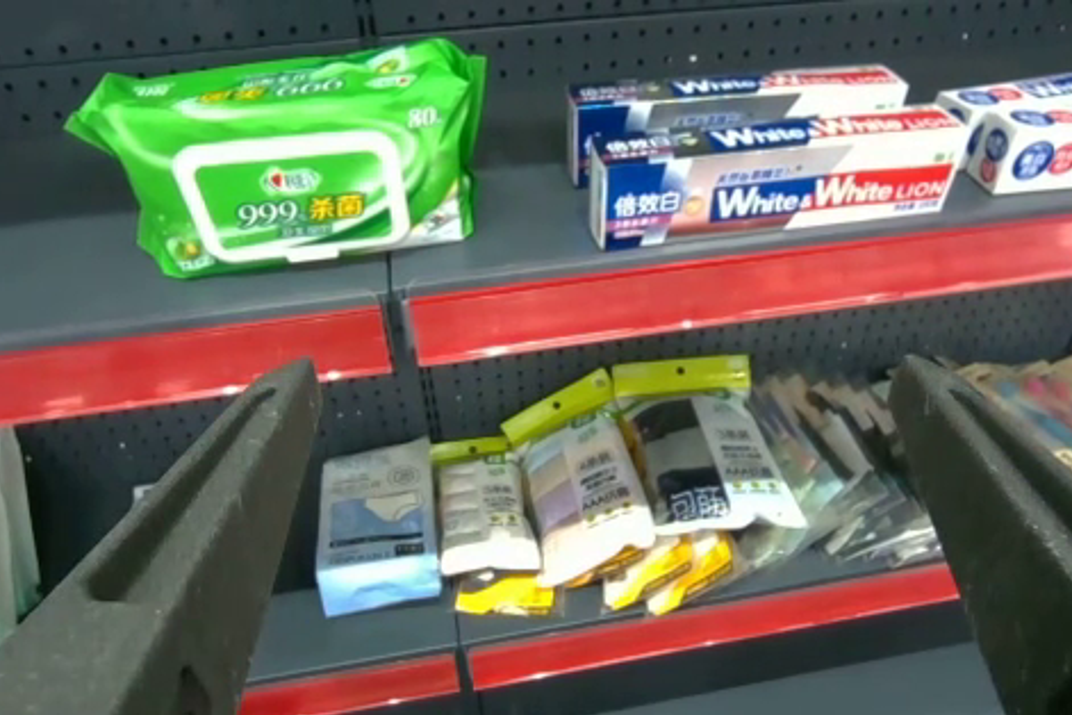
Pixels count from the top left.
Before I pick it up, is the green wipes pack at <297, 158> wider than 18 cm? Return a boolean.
false
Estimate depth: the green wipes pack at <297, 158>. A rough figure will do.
38 cm
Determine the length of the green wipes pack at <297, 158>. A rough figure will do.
18 cm
